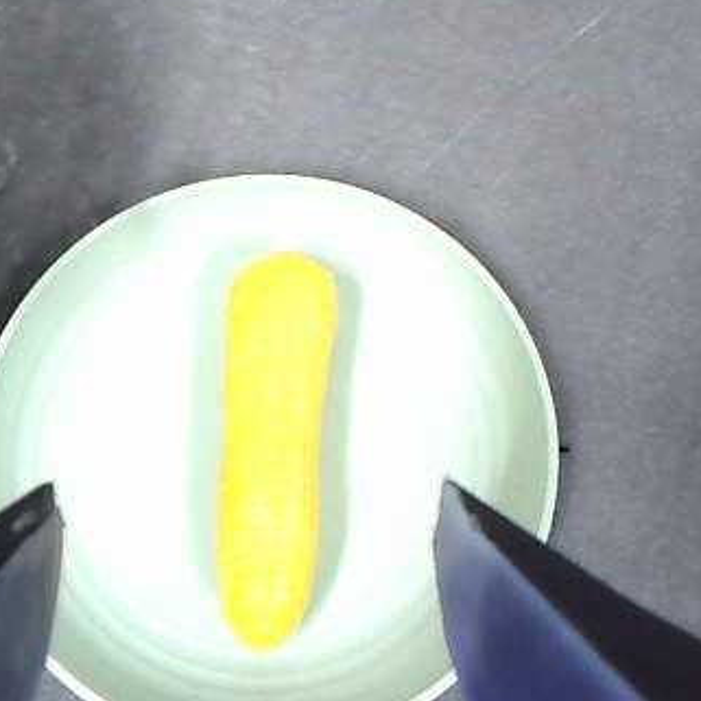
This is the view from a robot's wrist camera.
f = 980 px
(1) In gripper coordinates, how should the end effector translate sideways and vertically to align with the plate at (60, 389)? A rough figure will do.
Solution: left: 7cm and down: 8cm
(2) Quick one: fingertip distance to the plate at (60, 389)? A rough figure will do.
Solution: 24cm
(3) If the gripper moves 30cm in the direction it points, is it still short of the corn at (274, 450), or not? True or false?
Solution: false
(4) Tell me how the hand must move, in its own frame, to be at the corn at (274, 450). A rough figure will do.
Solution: right: 1cm, down: 8cm and forward: 16cm
